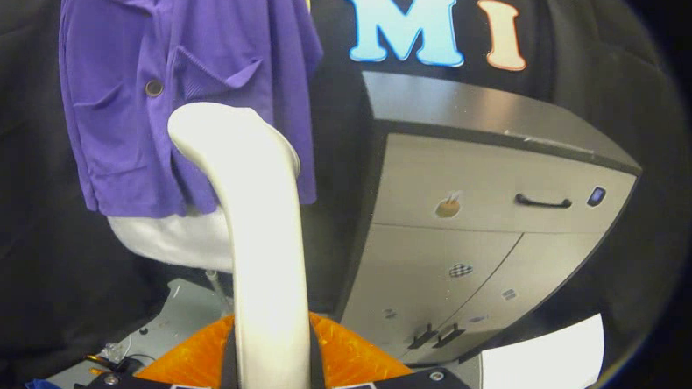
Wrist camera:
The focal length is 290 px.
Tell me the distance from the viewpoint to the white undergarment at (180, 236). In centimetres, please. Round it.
37 cm.
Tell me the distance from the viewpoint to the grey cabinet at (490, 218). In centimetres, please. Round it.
37 cm.
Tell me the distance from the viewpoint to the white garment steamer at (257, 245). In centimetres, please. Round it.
11 cm.
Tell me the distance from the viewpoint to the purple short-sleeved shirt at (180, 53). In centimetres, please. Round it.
24 cm.
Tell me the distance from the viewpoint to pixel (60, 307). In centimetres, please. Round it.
57 cm.
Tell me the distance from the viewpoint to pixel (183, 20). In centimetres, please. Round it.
22 cm.
